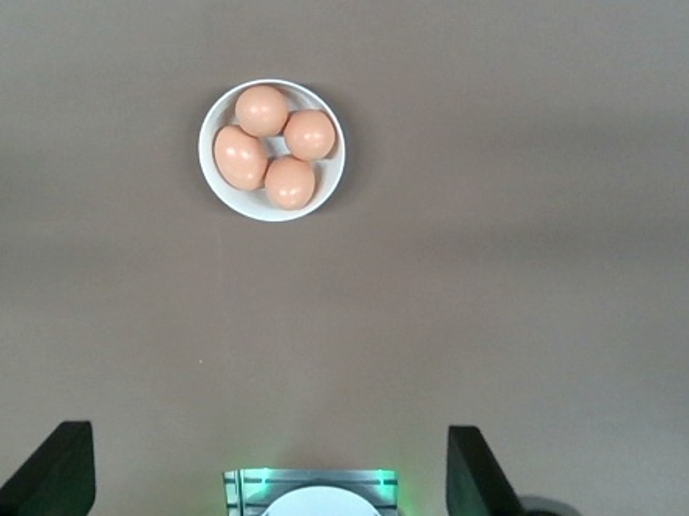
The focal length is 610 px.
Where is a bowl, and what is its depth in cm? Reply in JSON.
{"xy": [251, 204], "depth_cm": 51.2}
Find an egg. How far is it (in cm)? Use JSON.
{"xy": [240, 158], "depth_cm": 49.5}
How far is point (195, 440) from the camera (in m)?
0.665
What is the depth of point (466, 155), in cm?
53.4
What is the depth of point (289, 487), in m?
0.690
